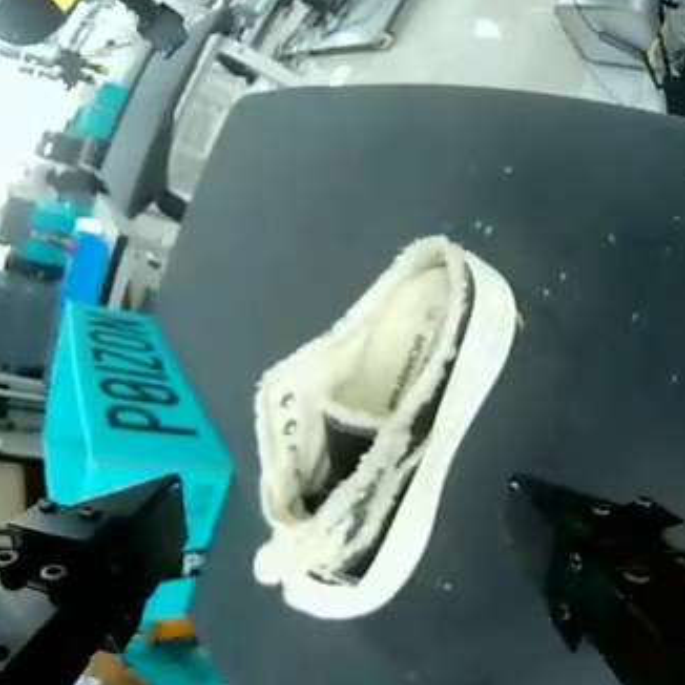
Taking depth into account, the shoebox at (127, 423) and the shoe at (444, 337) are 34.7 cm apart.
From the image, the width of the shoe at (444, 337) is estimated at 12.3 cm.
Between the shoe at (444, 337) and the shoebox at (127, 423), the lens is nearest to the shoe.
